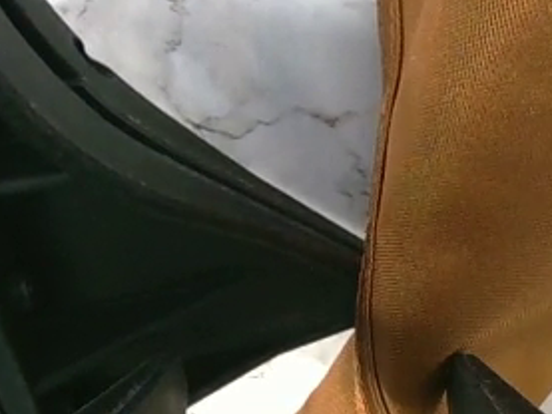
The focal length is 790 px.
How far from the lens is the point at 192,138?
0.15m

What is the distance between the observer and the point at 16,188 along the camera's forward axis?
0.397 feet

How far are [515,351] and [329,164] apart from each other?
0.218ft

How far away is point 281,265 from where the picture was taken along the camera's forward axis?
157 mm

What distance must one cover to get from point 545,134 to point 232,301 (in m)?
0.07

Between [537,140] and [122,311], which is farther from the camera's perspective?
[122,311]

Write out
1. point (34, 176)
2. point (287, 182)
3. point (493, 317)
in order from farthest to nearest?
point (287, 182), point (493, 317), point (34, 176)

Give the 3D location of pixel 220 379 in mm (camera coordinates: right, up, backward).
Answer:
(-12, -36, -163)

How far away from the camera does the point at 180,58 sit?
8.16 inches

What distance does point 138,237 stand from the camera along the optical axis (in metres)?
0.14

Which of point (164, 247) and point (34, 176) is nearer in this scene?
point (34, 176)

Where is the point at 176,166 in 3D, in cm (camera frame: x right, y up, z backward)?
(-1.7, 0.7, -14.0)

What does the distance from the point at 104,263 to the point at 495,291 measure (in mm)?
69

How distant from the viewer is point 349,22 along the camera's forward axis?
0.562 ft

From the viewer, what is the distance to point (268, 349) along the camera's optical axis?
168 millimetres

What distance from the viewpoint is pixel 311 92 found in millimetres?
186

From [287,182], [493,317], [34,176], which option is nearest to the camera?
[34,176]

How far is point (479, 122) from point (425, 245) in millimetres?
24

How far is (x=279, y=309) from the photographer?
164mm

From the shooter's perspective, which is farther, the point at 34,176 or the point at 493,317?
the point at 493,317

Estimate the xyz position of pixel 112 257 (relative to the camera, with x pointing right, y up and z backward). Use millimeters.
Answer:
(-28, -9, -140)

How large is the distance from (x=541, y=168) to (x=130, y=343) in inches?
3.16
